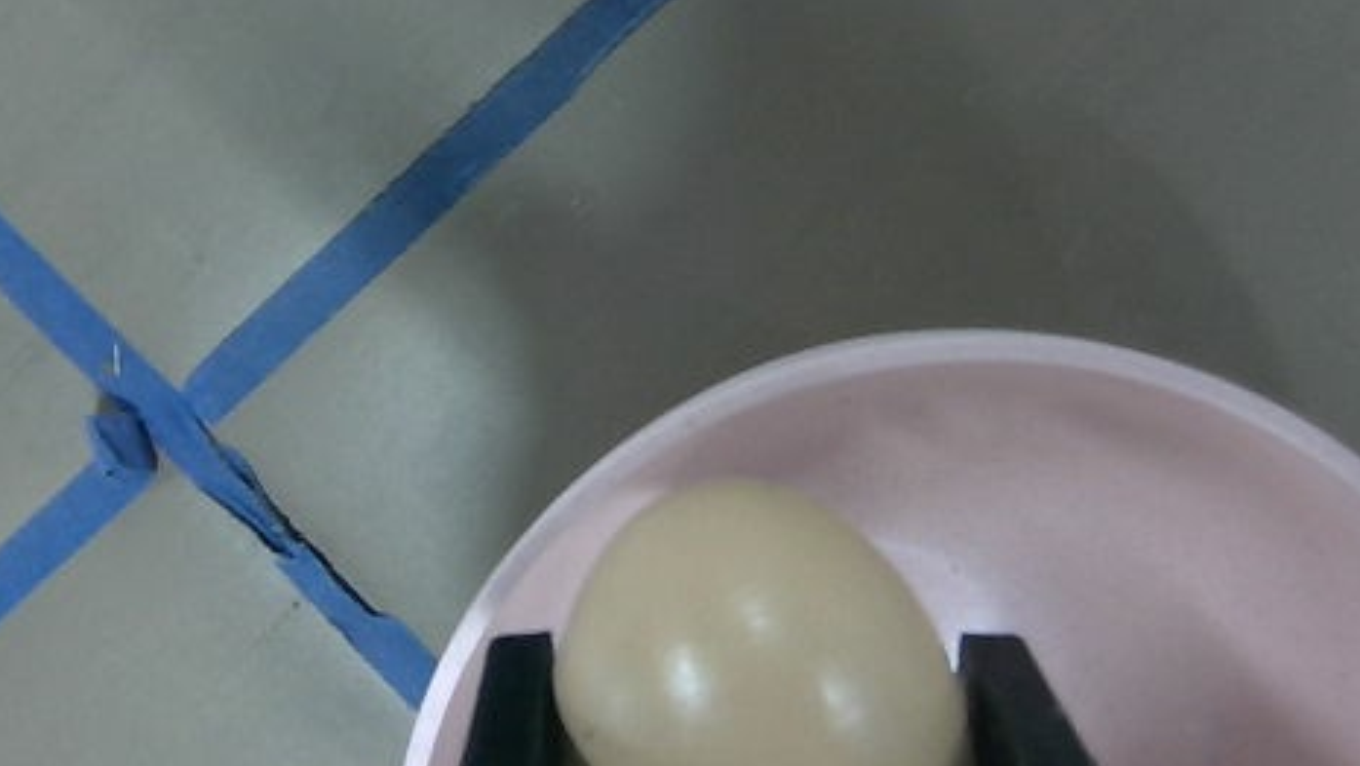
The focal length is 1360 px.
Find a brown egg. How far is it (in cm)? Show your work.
Position in the image: (761, 703)
Opposite edges: (560, 704), (960, 704)
Apparent size = 960 - 560 = 400 px
Real size: about 4.3 cm
Distance from the camera = focal length * real size / apparent size = 1360 * 4.3 / 400 = 14.6 cm
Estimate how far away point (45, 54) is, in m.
0.230
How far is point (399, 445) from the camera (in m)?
0.239
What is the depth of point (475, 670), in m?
0.203
